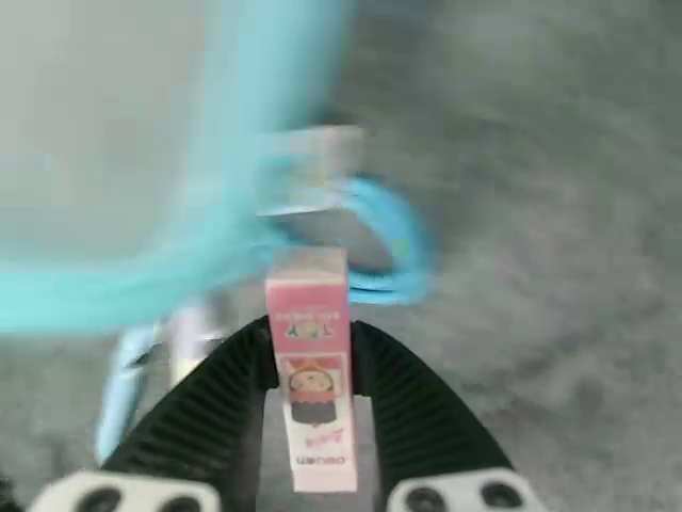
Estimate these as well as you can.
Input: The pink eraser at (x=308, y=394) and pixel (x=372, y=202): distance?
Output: 78 millimeters
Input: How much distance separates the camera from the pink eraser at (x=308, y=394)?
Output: 125 millimeters
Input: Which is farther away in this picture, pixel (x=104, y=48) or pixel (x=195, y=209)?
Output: pixel (x=195, y=209)
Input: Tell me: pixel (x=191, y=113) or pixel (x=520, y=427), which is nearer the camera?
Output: pixel (x=191, y=113)
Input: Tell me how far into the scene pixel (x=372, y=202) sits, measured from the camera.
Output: 177 millimeters
